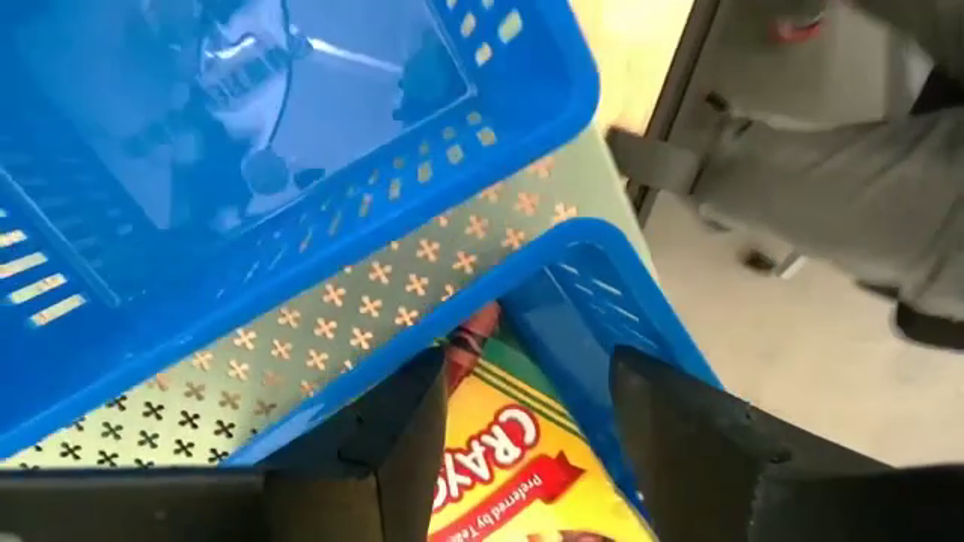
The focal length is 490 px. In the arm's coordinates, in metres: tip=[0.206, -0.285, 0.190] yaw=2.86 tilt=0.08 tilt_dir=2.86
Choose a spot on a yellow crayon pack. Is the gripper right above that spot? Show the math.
Yellow crayon pack: at (505, 444)
Going straight down, the gripper lands at: (521, 331)
Offset right in the image ~ -0.005 m
Offset up in the image ~ -0.025 m
Image right, in the arm's axes = (cos(yaw), sin(yaw)) = (cos(2.86), sin(2.86)) = (-0.961, 0.278)
Image up, in the arm's axes = (-sin(yaw), cos(yaw)) = (-0.278, -0.961)
Move = offset right * image right + offset up * image up = -0.005 * (-0.961, 0.278) + (-0.025) * (-0.278, -0.961) = (0.012, 0.023) m
Target = tip + move = (0.206, -0.285) + (0.012, 0.023) = (0.218, -0.262) m
Length of the move = sqrt(0.012**2 + 0.023**2) = 0.026 m
Lined up (within 0.02 m)? 0.026 >= 0.02, so no
